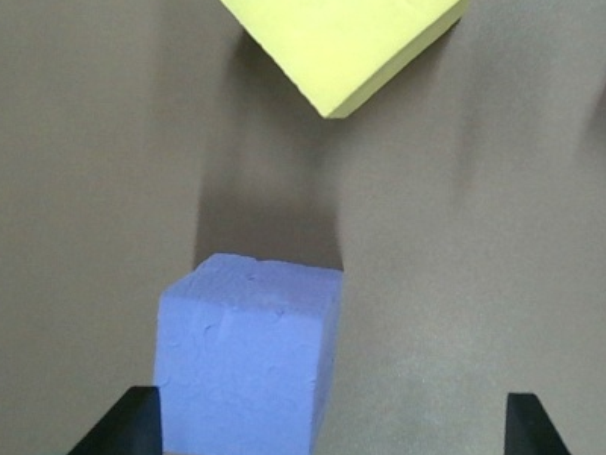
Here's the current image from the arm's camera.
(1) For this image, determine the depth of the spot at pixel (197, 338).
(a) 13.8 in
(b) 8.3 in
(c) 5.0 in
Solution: b
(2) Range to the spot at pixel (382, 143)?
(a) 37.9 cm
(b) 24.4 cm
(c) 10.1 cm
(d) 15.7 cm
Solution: b
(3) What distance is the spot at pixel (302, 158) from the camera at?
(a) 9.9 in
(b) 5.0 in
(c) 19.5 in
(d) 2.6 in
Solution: a
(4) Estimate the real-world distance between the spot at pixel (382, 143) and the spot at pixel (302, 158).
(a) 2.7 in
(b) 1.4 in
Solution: b
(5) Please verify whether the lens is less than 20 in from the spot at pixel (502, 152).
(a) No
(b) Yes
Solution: b
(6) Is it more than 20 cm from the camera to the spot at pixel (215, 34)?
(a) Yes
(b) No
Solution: a
